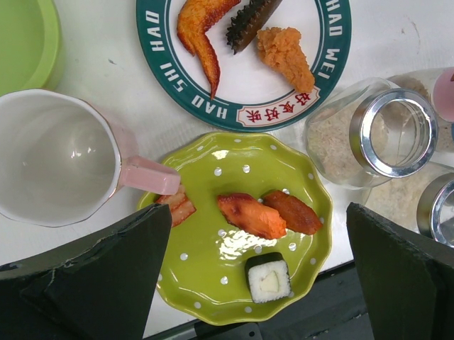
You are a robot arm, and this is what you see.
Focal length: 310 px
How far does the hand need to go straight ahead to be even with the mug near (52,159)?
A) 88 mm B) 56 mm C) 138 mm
A) 88 mm
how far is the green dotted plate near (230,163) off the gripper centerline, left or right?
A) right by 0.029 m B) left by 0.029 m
B) left by 0.029 m
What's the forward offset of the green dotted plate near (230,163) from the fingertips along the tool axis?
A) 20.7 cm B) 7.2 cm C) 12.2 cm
C) 12.2 cm
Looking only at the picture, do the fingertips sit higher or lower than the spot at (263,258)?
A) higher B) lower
A) higher
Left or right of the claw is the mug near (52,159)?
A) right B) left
B) left
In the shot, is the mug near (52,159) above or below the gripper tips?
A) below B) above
B) above
